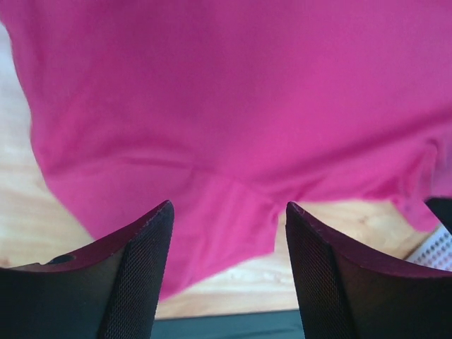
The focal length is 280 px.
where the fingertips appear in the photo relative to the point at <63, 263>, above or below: above
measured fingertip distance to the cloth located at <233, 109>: 8.4 centimetres
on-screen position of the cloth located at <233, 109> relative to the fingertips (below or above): above
